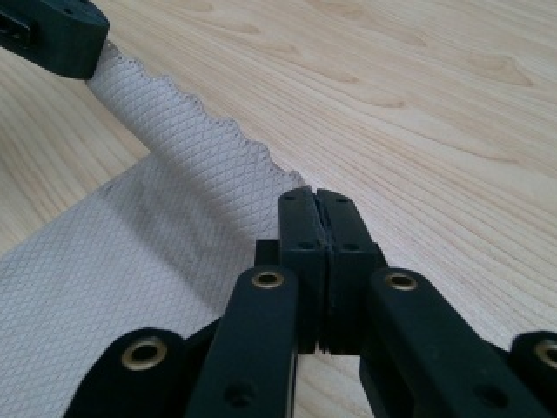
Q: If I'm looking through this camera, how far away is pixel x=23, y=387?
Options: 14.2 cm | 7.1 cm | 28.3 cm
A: 14.2 cm
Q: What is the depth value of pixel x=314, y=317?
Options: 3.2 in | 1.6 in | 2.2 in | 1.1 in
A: 3.2 in
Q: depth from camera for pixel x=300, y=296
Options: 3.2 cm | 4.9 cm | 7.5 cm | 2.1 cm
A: 7.5 cm
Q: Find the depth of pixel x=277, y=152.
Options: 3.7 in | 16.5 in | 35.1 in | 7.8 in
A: 7.8 in
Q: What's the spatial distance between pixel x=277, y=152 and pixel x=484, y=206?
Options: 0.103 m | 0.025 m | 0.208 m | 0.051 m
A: 0.103 m
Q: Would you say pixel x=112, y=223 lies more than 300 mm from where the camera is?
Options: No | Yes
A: No
